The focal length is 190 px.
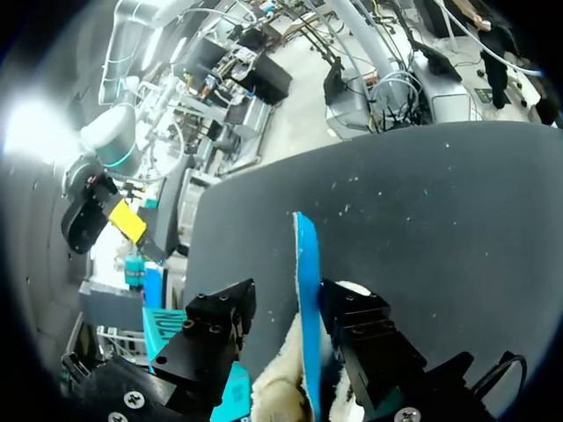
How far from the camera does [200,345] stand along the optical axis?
0.054 m

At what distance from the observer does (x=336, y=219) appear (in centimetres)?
22.2

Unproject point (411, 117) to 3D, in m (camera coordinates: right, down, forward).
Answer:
(0.645, -0.513, 0.702)

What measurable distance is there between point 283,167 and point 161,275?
4.098 feet

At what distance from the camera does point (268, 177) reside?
0.344 m

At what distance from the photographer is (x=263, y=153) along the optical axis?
1.801m

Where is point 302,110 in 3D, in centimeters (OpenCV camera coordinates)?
(14.6, -100.4, 155.7)

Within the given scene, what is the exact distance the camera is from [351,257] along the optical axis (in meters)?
0.197

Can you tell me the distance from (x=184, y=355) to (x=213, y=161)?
3.261m

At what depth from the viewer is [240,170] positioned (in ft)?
6.626

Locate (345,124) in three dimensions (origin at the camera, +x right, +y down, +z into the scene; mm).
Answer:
(311, -489, 870)

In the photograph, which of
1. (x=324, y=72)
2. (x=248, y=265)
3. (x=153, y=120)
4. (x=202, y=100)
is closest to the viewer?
(x=248, y=265)

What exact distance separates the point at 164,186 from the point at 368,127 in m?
2.056

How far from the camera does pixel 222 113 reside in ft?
5.972

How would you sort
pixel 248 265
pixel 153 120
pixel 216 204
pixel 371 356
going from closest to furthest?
pixel 371 356, pixel 248 265, pixel 216 204, pixel 153 120

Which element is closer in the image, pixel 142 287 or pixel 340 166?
pixel 340 166

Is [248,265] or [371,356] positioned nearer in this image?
[371,356]

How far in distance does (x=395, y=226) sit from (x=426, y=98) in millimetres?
933

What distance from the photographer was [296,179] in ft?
0.952

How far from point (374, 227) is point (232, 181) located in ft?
1.203

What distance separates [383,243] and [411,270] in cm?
4.2

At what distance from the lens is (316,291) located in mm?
108

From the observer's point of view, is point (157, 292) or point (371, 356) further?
point (157, 292)
